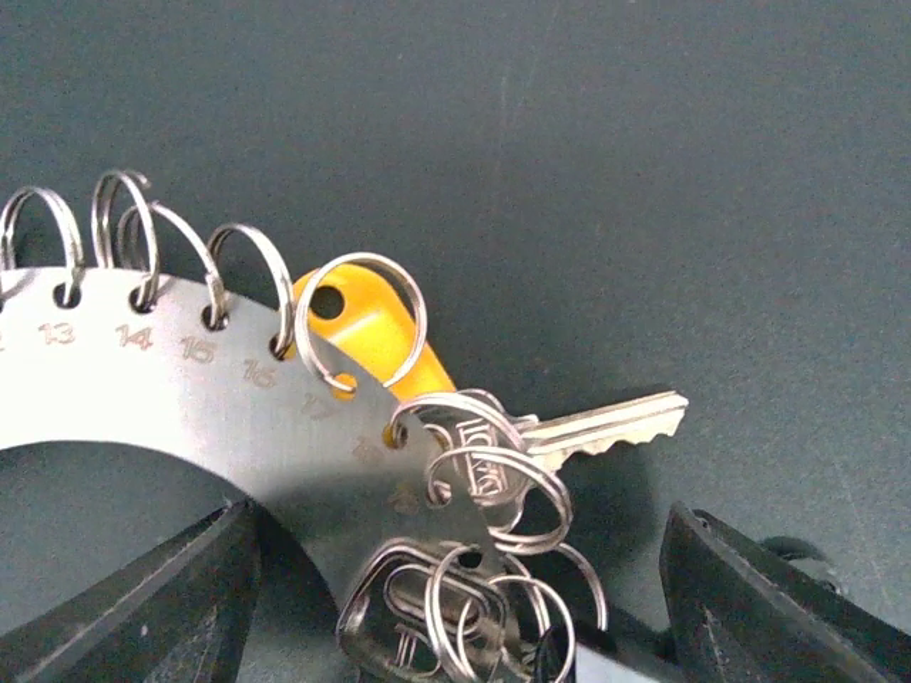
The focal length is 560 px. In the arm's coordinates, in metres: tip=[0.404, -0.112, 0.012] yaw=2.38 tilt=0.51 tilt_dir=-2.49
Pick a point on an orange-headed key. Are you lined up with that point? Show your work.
Orange-headed key: at (382, 342)
Spot straight below the gripper: (460, 539)
Gap right in the image ≈ -0.013 m
Gap up in the image ≈ 0.034 m
Image right, in the arm's axes = (cos(yaw), sin(yaw)) = (cos(2.38), sin(2.38)) = (-0.724, 0.690)
Image up, in the arm's axes = (-sin(yaw), cos(yaw)) = (-0.690, -0.724)
Move = gap right × image right + gap up × image up = -0.013 × (-0.724, 0.690) + 0.034 × (-0.690, -0.724) = (-0.014, -0.034) m
New position = tip + move = (0.404, -0.112) + (-0.014, -0.034) = (0.390, -0.146) m
Length of the move = √((-0.014)² + (-0.034)²) = 0.037 m
Lined up (within 0.02 m)? 0.037 ≥ 0.02, so no
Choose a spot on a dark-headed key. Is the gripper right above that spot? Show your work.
Dark-headed key: at (406, 626)
Spot straight below the gripper: (460, 539)
Gap right in the image ≈ -0.009 m
Gap up in the image ≈ -0.010 m
Image right, in the arm's axes = (cos(yaw), sin(yaw)) = (cos(2.38), sin(2.38)) = (-0.724, 0.690)
Image up, in the arm's axes = (-sin(yaw), cos(yaw)) = (-0.690, -0.724)
Move = gap right × image right + gap up × image up = -0.009 × (-0.724, 0.690) + (-0.010) × (-0.690, -0.724) = (0.013, 0.001) m
New position = tip + move = (0.404, -0.112) + (0.013, 0.001) = (0.417, -0.111) m
Length of the move = √(0.013² + 0.001²) = 0.013 m
Lined up (within 0.02 m)? 0.013 < 0.02, so yes
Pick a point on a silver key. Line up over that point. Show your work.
Silver key: at (605, 427)
Spot straight below the gripper: (460, 539)
Gap right in the image ≈ 0.026 m
Gap up in the image ≈ 0.019 m
Image right, in the arm's axes = (cos(yaw), sin(yaw)) = (cos(2.38), sin(2.38)) = (-0.724, 0.690)
Image up, in the arm's axes = (-sin(yaw), cos(yaw)) = (-0.690, -0.724)
Move = gap right × image right + gap up × image up = 0.026 × (-0.724, 0.690) + 0.019 × (-0.690, -0.724) = (-0.032, 0.004) m
New position = tip + move = (0.404, -0.112) + (-0.032, 0.004) = (0.372, -0.108) m
Length of the move = √((-0.032)² + 0.004²) = 0.032 m
Already lined up (within 0.02 m)? 0.032 ≥ 0.02, so no
